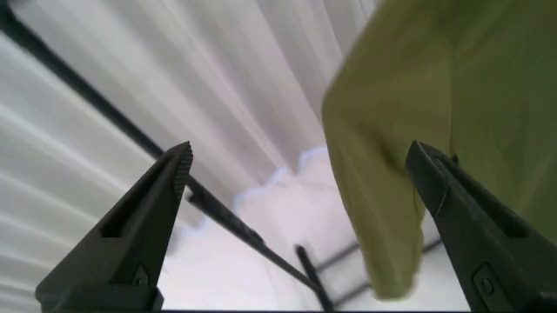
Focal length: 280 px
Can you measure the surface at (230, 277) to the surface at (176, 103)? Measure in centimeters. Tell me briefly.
Looks like 79.2 cm.
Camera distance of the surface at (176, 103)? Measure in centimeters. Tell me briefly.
Depth: 107.9 cm.
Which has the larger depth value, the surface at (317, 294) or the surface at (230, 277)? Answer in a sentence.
The surface at (230, 277) is the more distant one.
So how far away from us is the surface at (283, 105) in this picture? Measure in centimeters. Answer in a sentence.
The camera is 127.0 cm from the surface at (283, 105).
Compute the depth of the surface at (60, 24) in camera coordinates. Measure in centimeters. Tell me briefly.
Roughly 81.0 cm from the viewpoint.
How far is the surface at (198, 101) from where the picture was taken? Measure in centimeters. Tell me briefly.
Roughly 110.4 cm.
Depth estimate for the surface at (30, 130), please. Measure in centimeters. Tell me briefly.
Roughly 95.8 cm.
